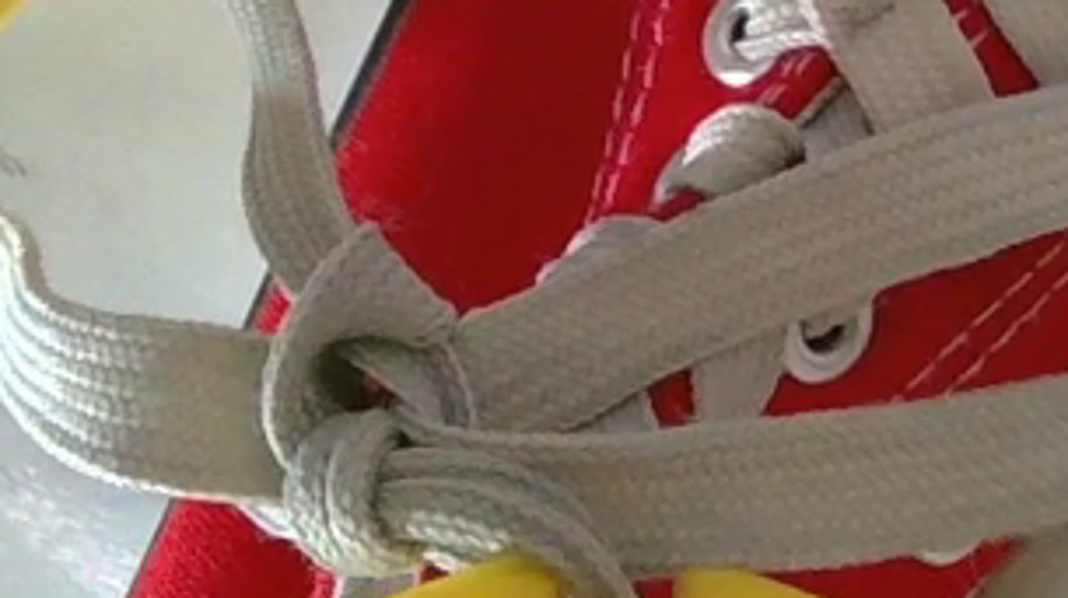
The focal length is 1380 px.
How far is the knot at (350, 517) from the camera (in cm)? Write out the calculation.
Physical size ≈ 1.1 cm
Endpoints: (333, 414), (360, 576)
Size in pixels = √((360 - 333)² + (576 - 414)²) = 164 px
Distance = focal length × physical size / size in pixels = 1380 × 1.1 / 164 = 9.3 cm
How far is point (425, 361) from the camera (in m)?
0.098
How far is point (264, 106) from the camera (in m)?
0.112
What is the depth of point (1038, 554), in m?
0.159
